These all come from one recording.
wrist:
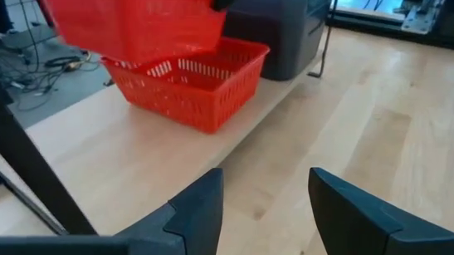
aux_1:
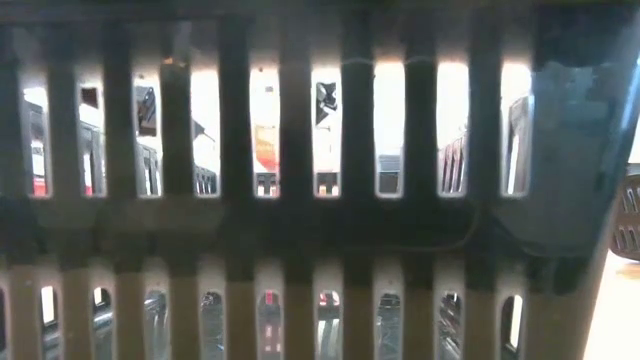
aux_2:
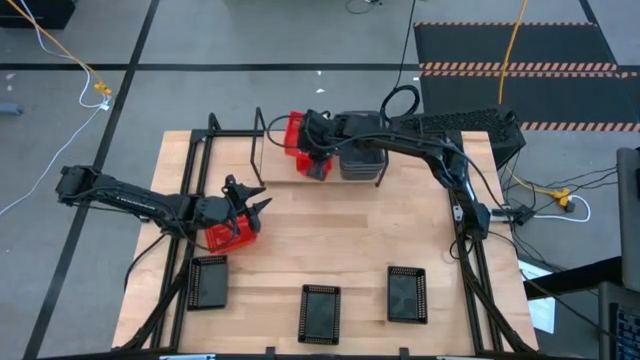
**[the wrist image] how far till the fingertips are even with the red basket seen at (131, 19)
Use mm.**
93mm.

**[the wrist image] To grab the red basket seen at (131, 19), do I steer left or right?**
Left.

